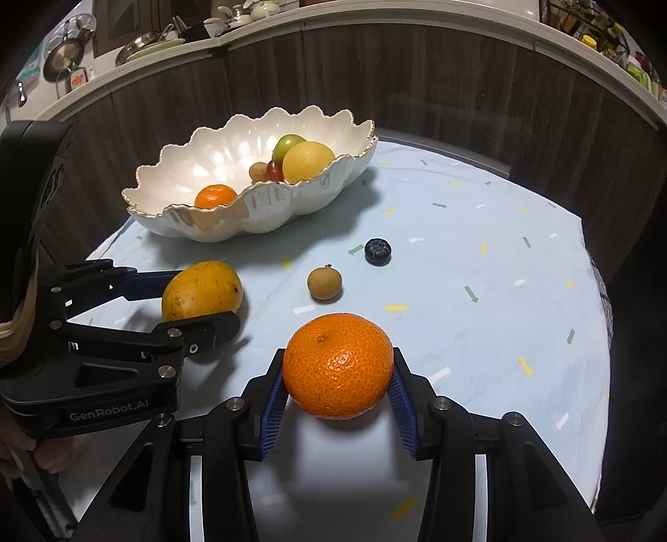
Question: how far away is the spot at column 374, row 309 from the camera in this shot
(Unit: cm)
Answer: About 16.9 cm.

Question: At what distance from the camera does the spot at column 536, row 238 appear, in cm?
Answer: About 21.0 cm.

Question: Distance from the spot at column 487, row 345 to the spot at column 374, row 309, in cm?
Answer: Around 8.0 cm.

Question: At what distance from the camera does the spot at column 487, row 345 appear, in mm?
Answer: Around 143 mm.

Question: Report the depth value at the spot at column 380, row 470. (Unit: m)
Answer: Close to 0.104 m.

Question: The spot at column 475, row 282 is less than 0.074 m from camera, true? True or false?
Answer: False

